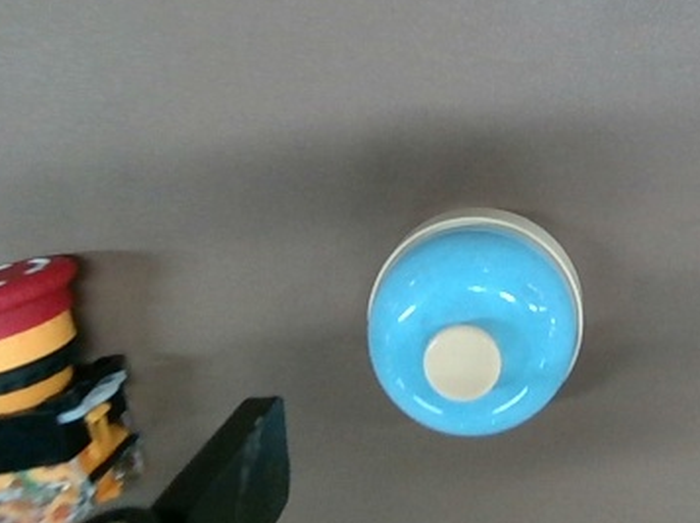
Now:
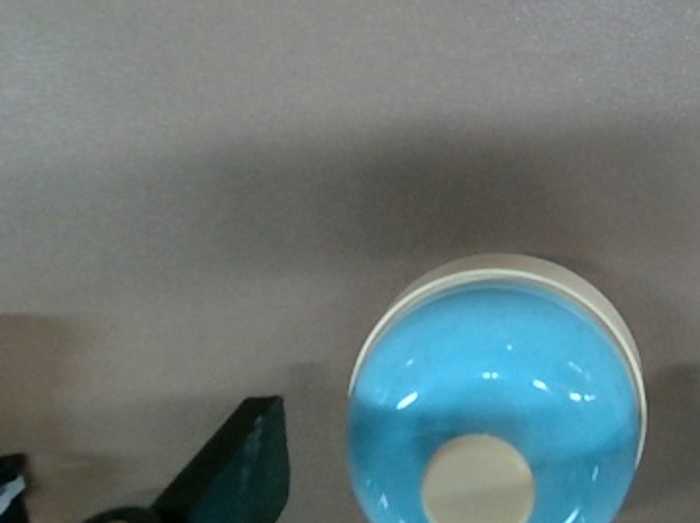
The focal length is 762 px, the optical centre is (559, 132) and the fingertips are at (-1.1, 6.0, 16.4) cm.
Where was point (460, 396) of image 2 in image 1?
[451, 302]
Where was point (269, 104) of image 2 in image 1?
[308, 97]
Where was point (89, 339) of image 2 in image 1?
[172, 269]
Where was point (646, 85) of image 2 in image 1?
[586, 86]
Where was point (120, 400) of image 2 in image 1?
[196, 315]
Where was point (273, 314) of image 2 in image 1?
[310, 252]
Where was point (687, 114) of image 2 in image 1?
[616, 108]
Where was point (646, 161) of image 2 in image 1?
[586, 142]
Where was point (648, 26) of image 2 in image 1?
[588, 43]
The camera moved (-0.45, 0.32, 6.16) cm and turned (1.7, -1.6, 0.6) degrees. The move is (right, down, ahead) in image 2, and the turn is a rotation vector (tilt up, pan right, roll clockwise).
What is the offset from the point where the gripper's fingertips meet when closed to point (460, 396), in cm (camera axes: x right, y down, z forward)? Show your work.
Match in image 1: (451, 302)
Lens distortion: small
With the camera's turn undone = (451, 302) rotated by (-1.7, 1.6, -0.6) degrees = (474, 326)
Disparity in y = 326 − 396 = -70 px
Pixels from centre = 326 − 132 = 194 px
Depth = (focal length × move down − pixels from centre × move ahead) / disparity = (762 × 0.32 − 194 × 6.16) / (-70) = (243.84 − 1195.04) / (-70) = -951.2 / (-70) = 13.6 cm
Right of the camera = (x − centre x) × depth / focal length = (460 − 559) × 13.6 / 762 = -1.8 cm
Down from the camera = (y − centre y) × depth / focal length = (396 − 132) × 13.6 / 762 = 4.7 cm
Offset = (right, down, depth) − fingertips = (-1.8, 4.7, 13.6) − (-1.1, 6.0, 16.4) = (-0.7, -1.3, -2.8) cm
Would closing now pinch that exact spot? maybe
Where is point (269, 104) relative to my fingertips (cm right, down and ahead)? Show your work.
Match in image 1: (308, 97)
Lens distortion: small
With the camera's turn undone = (308, 97) rotated by (-1.7, 1.6, -0.6) degrees = (331, 122)
Disparity in x = 331 − 269 = 62 px
Pixels from centre = 331 − 559 = -228 px
Depth = (focal length × move right − pixels from centre × move ahead) / disparity = (762 × (-0.45) − (-228) × 6.16) / 62 = (-342.9 − (-1404.48)) / 62 = 1061.58 / 62 = 17.1 cm
Right of the camera = (x − centre x) × depth / focal length = (269 − 559) × 17.1 / 762 = -6.5 cm
Down from the camera = (y − centre y) × depth / focal length = (104 − 132) × 17.1 / 762 = -0.6 cm
Offset = (right, down, depth) − fingertips = (-6.5, -0.6, 17.1) − (-1.1, 6.0, 16.4) = (-5.4, -6.6, 0.7) cm
Would closing now pinch that exact spot? no
